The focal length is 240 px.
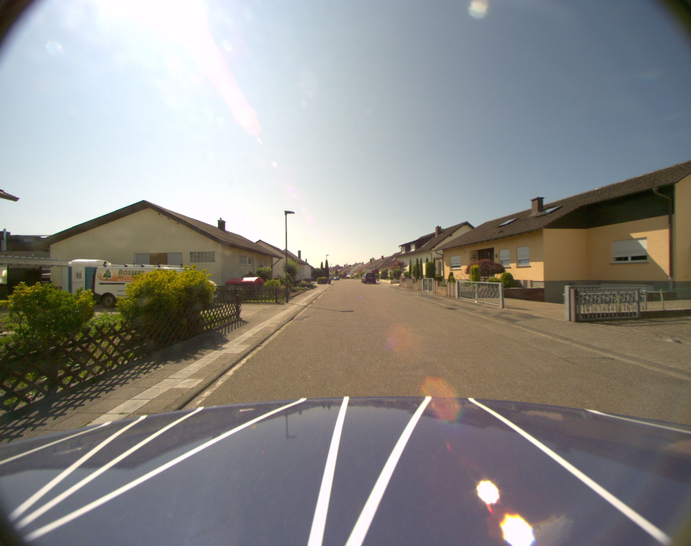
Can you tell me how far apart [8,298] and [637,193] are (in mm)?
22298

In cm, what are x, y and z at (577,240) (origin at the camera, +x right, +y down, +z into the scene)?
(1442, -222, 1516)

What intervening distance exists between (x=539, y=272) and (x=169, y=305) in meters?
18.7

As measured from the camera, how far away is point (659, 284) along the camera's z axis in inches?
478

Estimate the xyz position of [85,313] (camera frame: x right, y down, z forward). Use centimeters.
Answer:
(-518, 75, 481)

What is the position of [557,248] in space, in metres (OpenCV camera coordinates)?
(12.93, -1.67, 14.93)

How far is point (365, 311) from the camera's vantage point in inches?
415

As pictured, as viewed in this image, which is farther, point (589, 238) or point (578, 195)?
point (578, 195)

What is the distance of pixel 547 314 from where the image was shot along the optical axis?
355 inches

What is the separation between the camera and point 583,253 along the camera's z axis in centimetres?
1525

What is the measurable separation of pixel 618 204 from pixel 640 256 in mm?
3094

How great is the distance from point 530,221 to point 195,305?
20888mm

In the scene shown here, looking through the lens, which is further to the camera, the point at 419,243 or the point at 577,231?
the point at 419,243

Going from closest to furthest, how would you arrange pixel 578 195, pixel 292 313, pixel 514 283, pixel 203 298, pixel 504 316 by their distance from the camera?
pixel 203 298 < pixel 504 316 < pixel 292 313 < pixel 514 283 < pixel 578 195

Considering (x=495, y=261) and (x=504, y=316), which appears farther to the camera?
(x=495, y=261)

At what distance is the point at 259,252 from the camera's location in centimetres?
2204

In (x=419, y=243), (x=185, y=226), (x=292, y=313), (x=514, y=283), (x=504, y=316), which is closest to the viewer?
(x=504, y=316)

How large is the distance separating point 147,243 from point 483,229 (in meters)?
28.1

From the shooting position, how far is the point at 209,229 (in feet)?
66.6

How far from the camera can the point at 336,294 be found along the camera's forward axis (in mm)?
19896

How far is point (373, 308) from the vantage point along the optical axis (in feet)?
37.3

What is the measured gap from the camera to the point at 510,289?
1436cm

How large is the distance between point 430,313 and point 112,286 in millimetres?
14213
